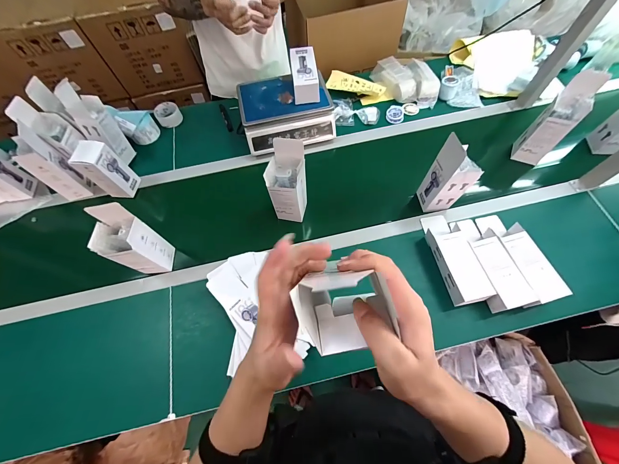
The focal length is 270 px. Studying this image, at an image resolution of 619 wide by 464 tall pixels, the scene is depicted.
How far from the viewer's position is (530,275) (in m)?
0.61

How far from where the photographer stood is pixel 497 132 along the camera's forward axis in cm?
106.8

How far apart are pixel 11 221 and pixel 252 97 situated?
832mm

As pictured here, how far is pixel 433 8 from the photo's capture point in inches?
64.99

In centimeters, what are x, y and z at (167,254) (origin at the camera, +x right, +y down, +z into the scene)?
(-37.5, 6.1, 71.9)

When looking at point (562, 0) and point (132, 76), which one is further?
point (562, 0)

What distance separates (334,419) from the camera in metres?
0.41

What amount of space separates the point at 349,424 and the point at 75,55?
1682mm

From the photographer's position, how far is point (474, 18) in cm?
164.5

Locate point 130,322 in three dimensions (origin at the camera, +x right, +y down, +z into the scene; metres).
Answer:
(-0.608, 0.308, 0.922)

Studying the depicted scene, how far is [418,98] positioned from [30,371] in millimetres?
1481

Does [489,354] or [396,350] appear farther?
[489,354]

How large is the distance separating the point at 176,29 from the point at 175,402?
142.8cm

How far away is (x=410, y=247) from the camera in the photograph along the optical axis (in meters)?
0.76

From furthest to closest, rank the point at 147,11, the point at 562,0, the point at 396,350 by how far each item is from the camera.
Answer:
the point at 562,0 → the point at 147,11 → the point at 396,350

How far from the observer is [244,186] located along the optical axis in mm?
1175

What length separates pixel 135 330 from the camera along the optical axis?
0.92m

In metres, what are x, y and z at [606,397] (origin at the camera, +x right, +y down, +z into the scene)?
(1.295, 0.720, 1.177)

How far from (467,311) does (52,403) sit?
47.93 inches

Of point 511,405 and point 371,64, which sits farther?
point 371,64

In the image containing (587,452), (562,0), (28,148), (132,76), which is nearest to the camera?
(28,148)

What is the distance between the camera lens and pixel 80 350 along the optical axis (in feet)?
2.83

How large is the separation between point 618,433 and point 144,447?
184.2cm
